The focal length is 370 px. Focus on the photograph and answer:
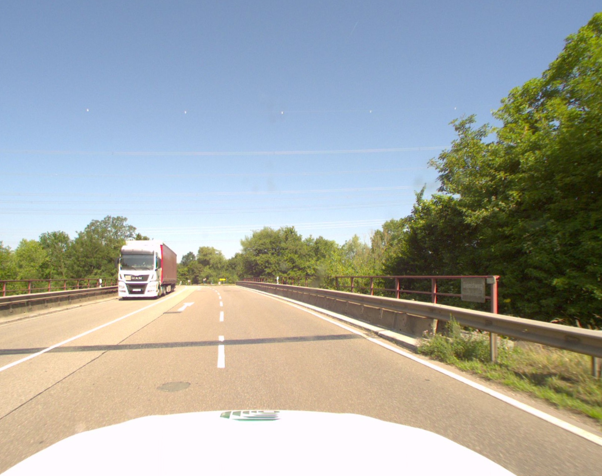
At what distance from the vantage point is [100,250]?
5400cm

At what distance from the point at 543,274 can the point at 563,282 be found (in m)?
0.57

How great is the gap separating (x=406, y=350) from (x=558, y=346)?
272 cm

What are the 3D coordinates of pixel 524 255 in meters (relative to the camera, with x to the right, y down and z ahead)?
(5.19, 0.48, 9.65)

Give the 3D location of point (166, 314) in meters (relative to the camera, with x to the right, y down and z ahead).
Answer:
(-5.32, 2.93, 13.55)

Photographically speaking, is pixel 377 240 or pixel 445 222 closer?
pixel 445 222

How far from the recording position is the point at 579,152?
944 centimetres

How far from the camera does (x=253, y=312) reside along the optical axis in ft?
45.7

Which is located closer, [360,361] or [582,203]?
[360,361]

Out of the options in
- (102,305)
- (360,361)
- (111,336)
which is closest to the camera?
(360,361)

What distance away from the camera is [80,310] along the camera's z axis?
15004 mm

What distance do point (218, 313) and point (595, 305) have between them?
35.2 ft

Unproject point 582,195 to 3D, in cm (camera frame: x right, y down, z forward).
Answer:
(601, -86, 919)

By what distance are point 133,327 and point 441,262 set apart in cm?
1075

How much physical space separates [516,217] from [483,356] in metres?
5.17

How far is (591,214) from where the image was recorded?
8.66 m

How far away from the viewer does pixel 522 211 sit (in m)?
10.5

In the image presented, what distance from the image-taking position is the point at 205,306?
1704 cm

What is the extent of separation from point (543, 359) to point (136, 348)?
6.99 meters

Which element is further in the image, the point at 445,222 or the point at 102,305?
the point at 102,305

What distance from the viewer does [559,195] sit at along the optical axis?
31.1 feet

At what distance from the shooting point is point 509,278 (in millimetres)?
9778

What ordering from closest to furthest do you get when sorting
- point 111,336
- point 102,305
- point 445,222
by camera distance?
point 111,336 < point 445,222 < point 102,305
